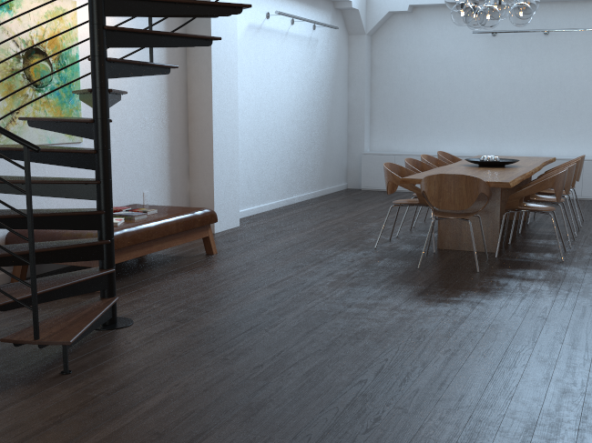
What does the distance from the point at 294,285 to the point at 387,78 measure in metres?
7.92

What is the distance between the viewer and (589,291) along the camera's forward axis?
608 cm

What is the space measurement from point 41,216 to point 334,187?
8506 mm

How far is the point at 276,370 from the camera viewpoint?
4281 millimetres

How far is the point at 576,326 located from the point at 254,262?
10.0 ft

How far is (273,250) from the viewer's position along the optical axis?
7.84 metres

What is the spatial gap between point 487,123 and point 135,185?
6.94 metres

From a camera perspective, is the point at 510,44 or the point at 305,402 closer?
the point at 305,402

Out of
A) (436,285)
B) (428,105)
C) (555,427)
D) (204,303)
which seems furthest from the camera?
(428,105)

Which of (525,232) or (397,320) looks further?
(525,232)

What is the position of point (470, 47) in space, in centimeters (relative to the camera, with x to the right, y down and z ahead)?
(280, -279, 1292)

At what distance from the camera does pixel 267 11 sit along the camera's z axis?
10502 millimetres

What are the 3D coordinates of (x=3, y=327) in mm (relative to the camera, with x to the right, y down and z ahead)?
(-1837, 671, 5141)

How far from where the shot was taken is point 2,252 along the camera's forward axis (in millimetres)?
4672

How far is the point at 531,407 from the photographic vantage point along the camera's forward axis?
3.73 metres

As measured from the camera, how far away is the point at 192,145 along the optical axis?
29.1ft

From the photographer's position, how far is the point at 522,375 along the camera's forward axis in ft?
13.7

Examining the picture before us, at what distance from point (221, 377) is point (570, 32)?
1005cm

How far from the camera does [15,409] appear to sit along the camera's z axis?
3758mm

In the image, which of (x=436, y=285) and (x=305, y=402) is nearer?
(x=305, y=402)

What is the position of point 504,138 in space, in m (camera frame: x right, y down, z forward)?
(3.35, -1.33, 12.90)

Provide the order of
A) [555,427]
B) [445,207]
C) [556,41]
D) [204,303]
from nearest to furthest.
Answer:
[555,427]
[204,303]
[445,207]
[556,41]

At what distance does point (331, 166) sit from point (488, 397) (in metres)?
9.31
